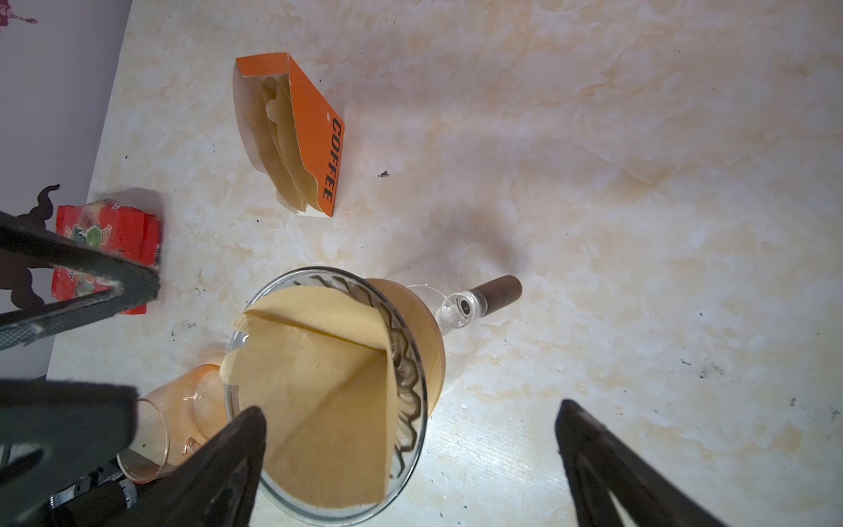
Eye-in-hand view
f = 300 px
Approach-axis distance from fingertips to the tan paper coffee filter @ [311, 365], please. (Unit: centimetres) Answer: about 6.4 centimetres
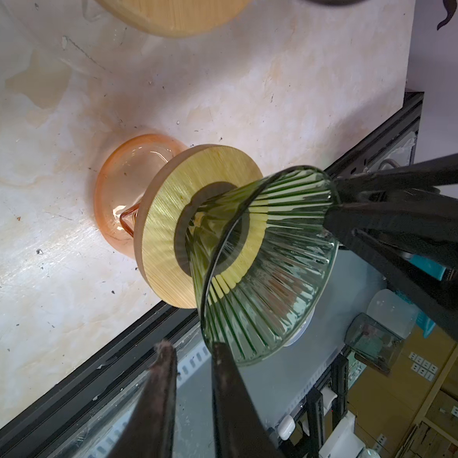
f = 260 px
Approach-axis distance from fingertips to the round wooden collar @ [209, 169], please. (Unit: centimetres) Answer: about 8.4 centimetres
